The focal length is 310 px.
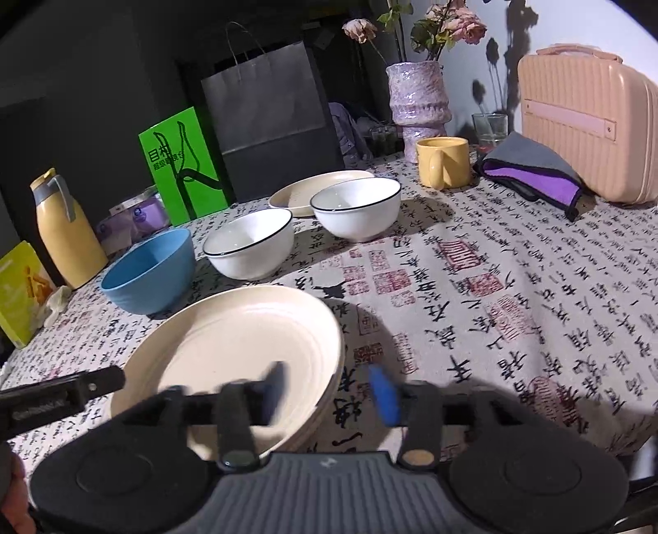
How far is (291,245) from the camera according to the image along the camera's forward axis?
36.2cm

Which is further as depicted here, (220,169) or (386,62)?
(386,62)

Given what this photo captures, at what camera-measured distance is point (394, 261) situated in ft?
1.113

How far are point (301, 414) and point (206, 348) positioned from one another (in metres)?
0.131

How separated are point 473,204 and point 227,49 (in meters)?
4.920

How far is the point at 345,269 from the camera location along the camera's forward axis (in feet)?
1.125

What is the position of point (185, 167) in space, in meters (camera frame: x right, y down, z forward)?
(-0.357, -0.319, 0.645)

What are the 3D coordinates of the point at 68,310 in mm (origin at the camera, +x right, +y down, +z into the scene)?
(-595, 32, 506)

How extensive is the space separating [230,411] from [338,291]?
24.9cm

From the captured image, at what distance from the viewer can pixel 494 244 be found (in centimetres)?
31.7

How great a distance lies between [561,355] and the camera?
18.1cm

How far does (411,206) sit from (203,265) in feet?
1.116

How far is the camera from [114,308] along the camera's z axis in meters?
0.435

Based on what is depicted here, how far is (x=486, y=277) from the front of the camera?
0.908ft

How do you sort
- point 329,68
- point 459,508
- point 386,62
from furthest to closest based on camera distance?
point 329,68 → point 386,62 → point 459,508

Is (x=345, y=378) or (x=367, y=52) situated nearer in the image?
(x=345, y=378)

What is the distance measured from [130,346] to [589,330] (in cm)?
49.6

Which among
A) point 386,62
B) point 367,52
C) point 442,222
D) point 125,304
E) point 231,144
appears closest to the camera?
point 125,304

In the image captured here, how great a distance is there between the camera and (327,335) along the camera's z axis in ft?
0.761

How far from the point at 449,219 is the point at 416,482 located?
1.298ft

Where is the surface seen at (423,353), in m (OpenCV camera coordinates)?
(0.072, 0.044, 0.225)

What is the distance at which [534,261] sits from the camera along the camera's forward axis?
0.908ft

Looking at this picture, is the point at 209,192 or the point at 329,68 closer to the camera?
the point at 209,192
